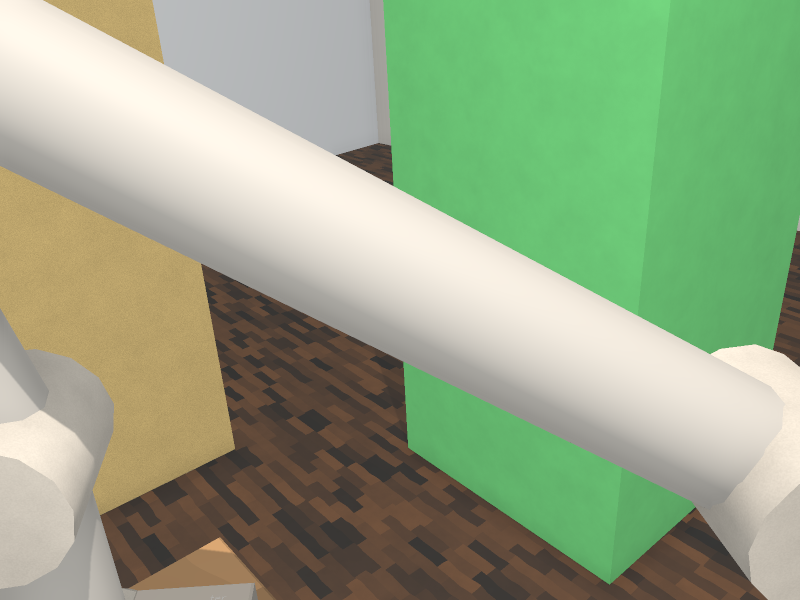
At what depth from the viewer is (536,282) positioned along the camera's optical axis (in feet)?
0.841

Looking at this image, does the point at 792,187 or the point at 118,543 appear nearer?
the point at 792,187

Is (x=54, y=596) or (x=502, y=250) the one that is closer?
(x=502, y=250)

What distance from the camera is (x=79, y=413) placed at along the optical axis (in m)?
0.328

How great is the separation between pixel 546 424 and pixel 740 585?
1324mm

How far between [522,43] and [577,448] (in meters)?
0.700

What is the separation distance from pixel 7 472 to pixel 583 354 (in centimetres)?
22.2

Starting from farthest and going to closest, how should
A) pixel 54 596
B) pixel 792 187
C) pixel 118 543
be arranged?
pixel 118 543 > pixel 792 187 > pixel 54 596

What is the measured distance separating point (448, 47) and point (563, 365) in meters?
1.088

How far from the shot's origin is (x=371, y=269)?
23.9 cm

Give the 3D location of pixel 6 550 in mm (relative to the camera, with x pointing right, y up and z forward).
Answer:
(-161, -102, 299)

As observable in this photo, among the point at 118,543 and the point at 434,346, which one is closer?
the point at 434,346

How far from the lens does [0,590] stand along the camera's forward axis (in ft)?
1.067

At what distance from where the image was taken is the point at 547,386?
254mm

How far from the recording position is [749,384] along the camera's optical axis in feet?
0.907

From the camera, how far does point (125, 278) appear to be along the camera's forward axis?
58.31 inches

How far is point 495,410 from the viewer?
4.803ft

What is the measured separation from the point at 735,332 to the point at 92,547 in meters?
1.309

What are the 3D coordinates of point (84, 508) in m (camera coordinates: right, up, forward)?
(-0.136, -0.090, 0.317)

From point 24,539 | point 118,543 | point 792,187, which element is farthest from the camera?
point 118,543

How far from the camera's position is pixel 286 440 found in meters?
1.827

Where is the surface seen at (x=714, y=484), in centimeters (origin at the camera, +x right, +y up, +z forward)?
(11.6, -6.8, 27.1)

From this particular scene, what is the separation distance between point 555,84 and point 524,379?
0.935 m
